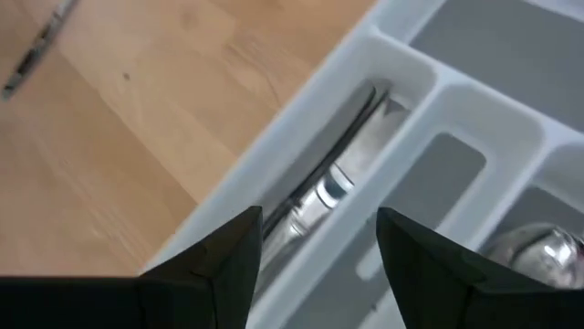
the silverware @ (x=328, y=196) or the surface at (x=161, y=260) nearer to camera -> The surface at (x=161, y=260), I think.
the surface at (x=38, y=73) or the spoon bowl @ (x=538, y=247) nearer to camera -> The spoon bowl @ (x=538, y=247), I think.
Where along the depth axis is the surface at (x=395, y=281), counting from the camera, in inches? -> I'd estimate 3.6 inches.
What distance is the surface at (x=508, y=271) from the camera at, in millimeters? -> Roughly 63 millimeters from the viewpoint.
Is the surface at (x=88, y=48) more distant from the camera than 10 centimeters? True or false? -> True
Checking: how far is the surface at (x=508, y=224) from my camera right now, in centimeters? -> The camera is 17.0 centimeters from the surface at (x=508, y=224).
